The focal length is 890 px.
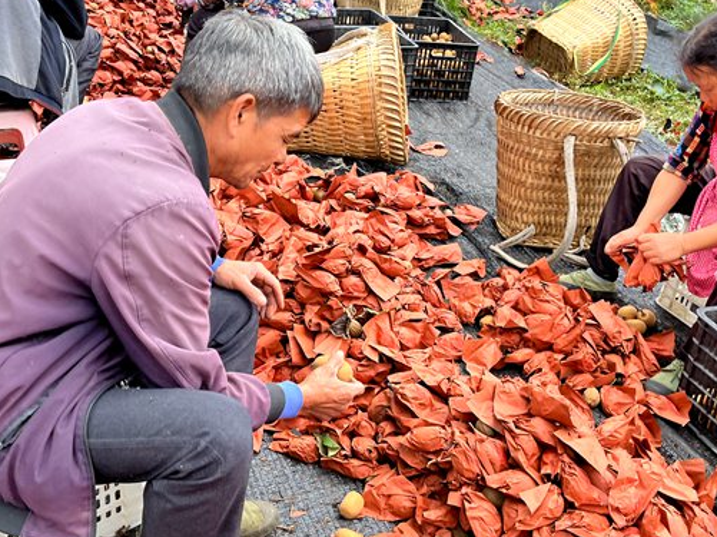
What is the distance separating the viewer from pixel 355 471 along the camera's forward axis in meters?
2.35

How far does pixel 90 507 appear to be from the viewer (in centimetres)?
155

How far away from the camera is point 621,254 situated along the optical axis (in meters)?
3.22

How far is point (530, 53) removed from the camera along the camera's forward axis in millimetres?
6999

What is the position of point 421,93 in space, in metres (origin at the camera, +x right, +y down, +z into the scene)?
(0.37, -1.02, 5.28)

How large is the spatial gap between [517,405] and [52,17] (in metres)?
2.29

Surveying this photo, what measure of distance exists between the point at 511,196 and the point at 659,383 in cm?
111

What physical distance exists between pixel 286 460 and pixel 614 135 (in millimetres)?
1853

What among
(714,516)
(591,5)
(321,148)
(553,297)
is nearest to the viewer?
(714,516)

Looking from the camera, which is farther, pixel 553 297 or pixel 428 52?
pixel 428 52

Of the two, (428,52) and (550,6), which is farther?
(550,6)

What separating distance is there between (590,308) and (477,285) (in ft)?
1.35

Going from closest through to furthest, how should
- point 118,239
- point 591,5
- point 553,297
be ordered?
point 118,239 < point 553,297 < point 591,5

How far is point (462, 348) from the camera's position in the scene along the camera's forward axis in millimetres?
2847

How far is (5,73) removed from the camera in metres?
2.99

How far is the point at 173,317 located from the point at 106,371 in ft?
0.60

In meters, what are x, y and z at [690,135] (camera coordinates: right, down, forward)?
(1.14, -0.46, 3.11)

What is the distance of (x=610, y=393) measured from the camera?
268cm

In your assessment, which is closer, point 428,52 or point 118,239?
point 118,239

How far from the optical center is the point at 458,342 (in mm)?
2857

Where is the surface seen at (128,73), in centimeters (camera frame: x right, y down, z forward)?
(-122, -103, 473)

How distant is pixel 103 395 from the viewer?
157 cm

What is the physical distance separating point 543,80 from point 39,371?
537 cm
